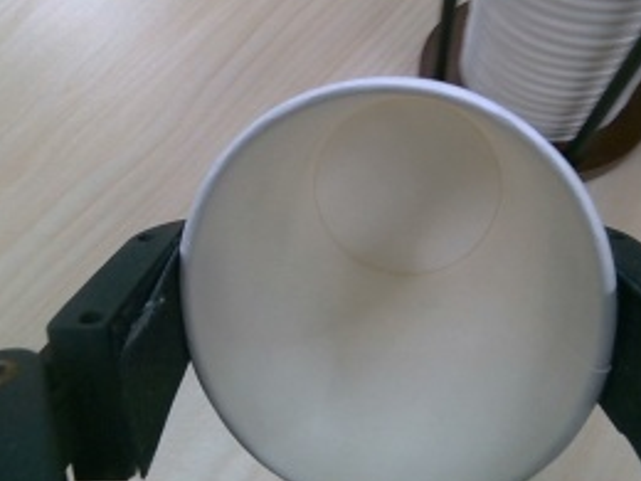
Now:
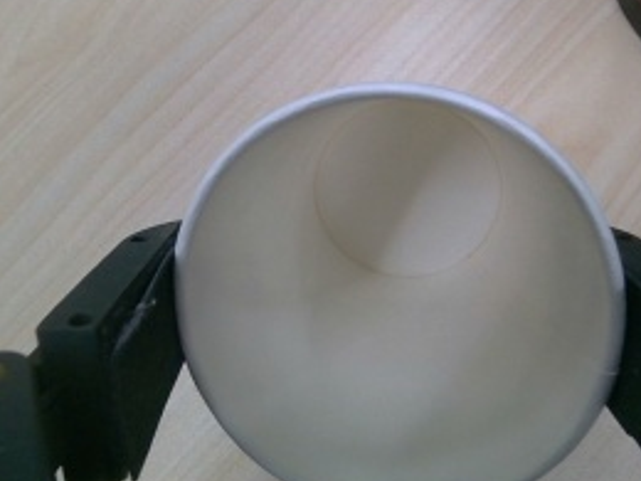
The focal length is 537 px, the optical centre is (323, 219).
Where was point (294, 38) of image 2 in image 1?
[186, 161]
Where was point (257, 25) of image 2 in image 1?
[157, 153]
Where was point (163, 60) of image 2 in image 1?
[82, 182]
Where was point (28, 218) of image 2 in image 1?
out of view
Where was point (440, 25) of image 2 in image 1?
hidden
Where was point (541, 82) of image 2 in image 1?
hidden
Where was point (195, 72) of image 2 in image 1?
[107, 190]
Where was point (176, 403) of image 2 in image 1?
hidden
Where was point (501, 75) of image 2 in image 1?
hidden
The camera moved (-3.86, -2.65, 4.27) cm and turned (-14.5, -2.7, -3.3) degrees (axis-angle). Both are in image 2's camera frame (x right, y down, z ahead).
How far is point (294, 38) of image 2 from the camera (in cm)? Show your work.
Match in image 1: (186, 161)
Lens distortion: small
Corrected for the turn = (186, 161) rotated by (14.5, 2.7, 3.3) degrees = (213, 10)
Disparity in x = 213 - 294 = -81 px
Pixels from centre = 213 - 323 = -110 px
Depth = (focal length * move right - pixels from centre * move ahead) / disparity = (537 * (-3.86) - (-110) * 4.27) / (-81) = (-2072.82 - (-469.7)) / (-81) = -1603.12 / (-81) = 19.8 cm
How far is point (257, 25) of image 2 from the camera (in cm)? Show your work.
Match in image 1: (157, 153)
Lens distortion: small
Corrected for the turn = (157, 153) rotated by (14.5, 2.7, 3.3) degrees = (182, 0)
Disparity in x = 182 - 257 = -75 px
Pixels from centre = 182 - 323 = -141 px
Depth = (focal length * move right - pixels from centre * move ahead) / disparity = (537 * (-3.86) - (-141) * 4.27) / (-75) = (-2072.82 - (-602.07)) / (-75) = -1470.75 / (-75) = 19.6 cm
